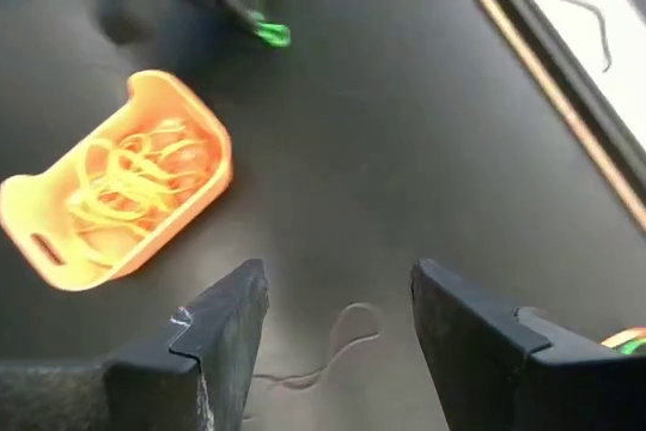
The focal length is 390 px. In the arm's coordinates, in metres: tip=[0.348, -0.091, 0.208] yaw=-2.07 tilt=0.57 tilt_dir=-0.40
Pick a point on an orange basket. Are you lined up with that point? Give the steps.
Orange basket: pixel (35, 216)
Spot straight below the gripper: (334, 289)
Gap right in the image ≈ -0.226 m
Gap up in the image ≈ 0.052 m
Image right, in the arm's axes = (cos(yaw), sin(yaw)) = (cos(-2.07), sin(-2.07)) = (-0.479, -0.878)
Image up, in the arm's axes = (-sin(yaw), cos(yaw)) = (0.878, -0.479)
Move = gap right × image right + gap up × image up = -0.226 × (-0.479, -0.878) + 0.052 × (0.878, -0.479) = (0.154, 0.174) m
Goal = tip + move = (0.348, -0.091) + (0.154, 0.174) = (0.502, 0.083) m
Distance to move = √(0.154² + 0.174²) = 0.232 m
Lined up (within 0.02 m)? 0.232 ≥ 0.02, so no
